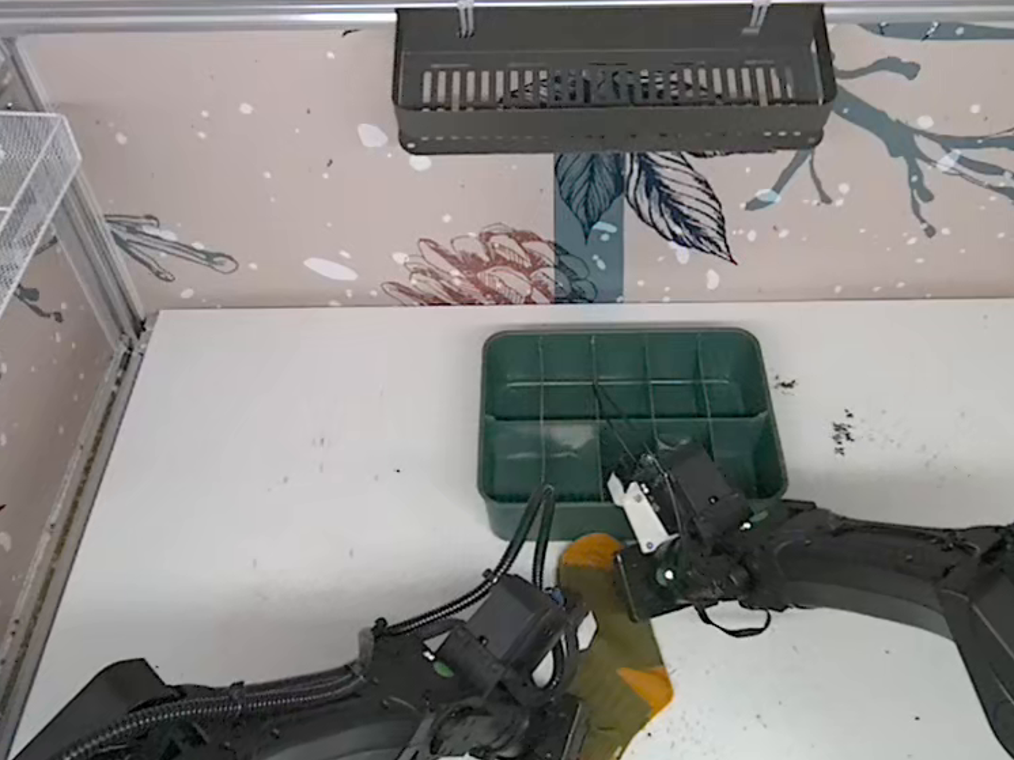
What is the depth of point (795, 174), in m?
1.13
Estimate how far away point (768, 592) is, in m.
0.72
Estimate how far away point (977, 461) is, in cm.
108.3
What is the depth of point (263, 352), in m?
1.20
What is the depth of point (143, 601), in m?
0.98
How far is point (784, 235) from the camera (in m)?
1.20
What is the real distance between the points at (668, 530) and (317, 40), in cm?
60.6
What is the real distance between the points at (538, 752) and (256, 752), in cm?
33.3
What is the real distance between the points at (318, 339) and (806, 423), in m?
0.60
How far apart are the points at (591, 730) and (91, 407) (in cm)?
73.8
